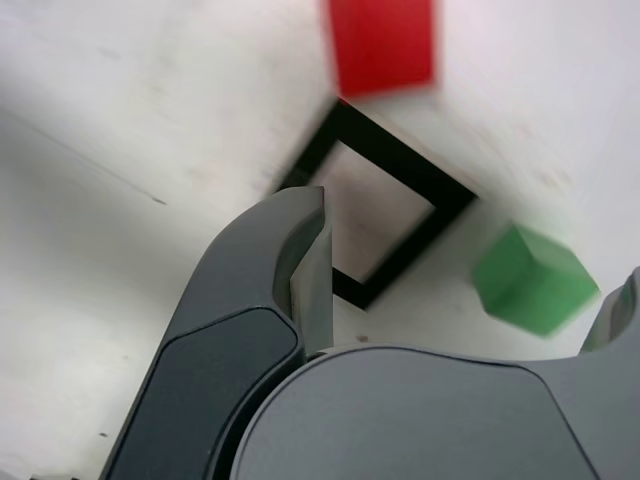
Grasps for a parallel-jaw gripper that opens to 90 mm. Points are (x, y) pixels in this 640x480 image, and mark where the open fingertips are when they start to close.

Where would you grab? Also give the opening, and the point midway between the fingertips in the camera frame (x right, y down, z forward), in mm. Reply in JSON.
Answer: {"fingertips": [[475, 303], [581, 233]], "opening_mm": 67, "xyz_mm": [114, 17, 213]}

